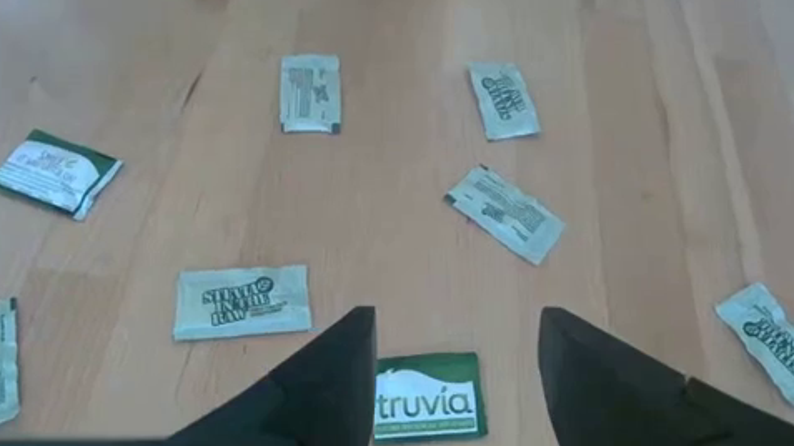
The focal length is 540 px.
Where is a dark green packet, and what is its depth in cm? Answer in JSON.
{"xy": [428, 396], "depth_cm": 24.4}
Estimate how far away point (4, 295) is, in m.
0.249
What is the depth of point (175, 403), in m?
0.235
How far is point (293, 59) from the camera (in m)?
0.335
